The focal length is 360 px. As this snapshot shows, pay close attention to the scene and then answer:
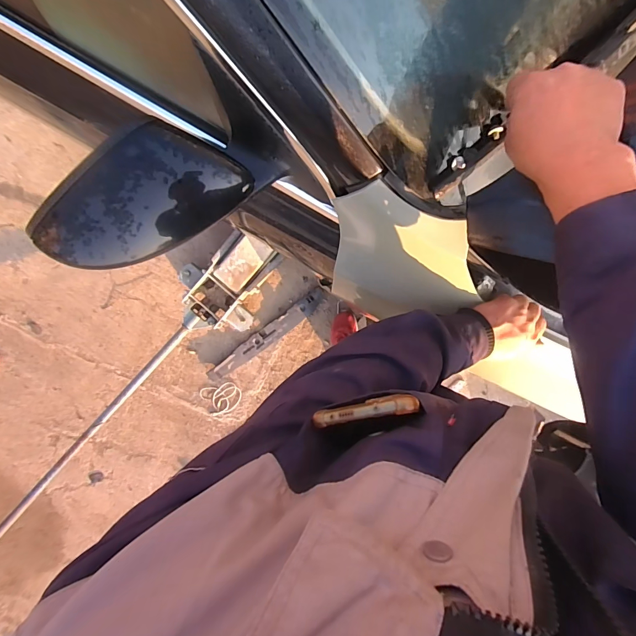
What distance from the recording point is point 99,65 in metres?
0.476

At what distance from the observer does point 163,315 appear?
5.031 feet

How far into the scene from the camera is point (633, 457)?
0.801 feet

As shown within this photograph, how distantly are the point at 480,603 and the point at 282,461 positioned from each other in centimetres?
13.2

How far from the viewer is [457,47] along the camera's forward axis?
390 millimetres

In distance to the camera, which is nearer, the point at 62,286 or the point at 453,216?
the point at 453,216

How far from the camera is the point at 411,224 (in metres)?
0.474

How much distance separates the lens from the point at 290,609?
14.8 centimetres

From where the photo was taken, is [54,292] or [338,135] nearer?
[338,135]

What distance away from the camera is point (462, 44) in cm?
39.0

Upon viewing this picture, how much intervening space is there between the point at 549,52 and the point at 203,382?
4.984ft

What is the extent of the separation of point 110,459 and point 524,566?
1.942m

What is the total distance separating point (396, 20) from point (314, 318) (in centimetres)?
120.0

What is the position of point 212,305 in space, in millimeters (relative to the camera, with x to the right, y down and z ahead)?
(-425, -50, 1447)

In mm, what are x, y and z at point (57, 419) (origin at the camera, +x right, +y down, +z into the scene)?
(-1186, 462, 1632)

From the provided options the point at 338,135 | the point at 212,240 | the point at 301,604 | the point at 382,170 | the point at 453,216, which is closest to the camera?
the point at 301,604

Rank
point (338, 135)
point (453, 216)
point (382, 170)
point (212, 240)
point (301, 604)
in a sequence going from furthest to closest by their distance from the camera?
point (212, 240) > point (453, 216) > point (382, 170) > point (338, 135) > point (301, 604)

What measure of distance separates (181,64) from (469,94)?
0.415 metres

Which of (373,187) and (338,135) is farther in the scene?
(373,187)

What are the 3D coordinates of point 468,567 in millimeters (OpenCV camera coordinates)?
(70, 116, 167)

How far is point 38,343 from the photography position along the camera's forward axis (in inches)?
61.52

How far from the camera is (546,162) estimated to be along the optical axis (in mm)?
320

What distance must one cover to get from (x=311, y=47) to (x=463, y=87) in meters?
0.191
